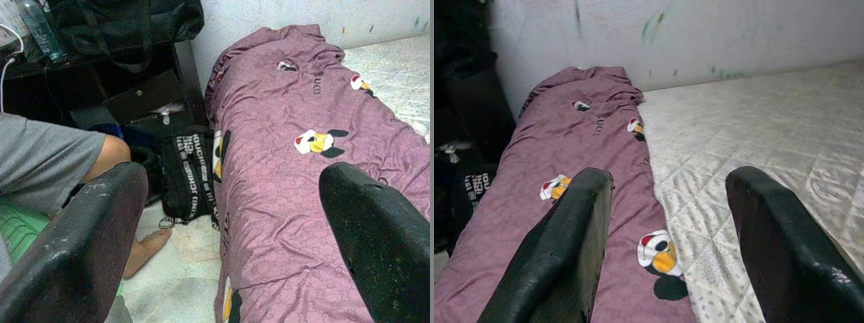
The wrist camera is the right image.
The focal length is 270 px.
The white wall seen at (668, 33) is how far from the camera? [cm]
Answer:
Around 118.4 centimetres.
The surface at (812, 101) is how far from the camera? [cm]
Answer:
Around 98.9 centimetres.
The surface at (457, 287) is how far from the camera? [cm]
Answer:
Around 46.3 centimetres.
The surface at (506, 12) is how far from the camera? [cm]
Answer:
Around 106.3 centimetres.
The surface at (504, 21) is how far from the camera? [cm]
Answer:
Around 107.7 centimetres.
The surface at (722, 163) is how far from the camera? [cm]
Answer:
Around 71.6 centimetres.
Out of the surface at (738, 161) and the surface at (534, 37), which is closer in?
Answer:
The surface at (738, 161).
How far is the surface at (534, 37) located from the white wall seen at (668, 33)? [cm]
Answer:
Around 56.2 centimetres.
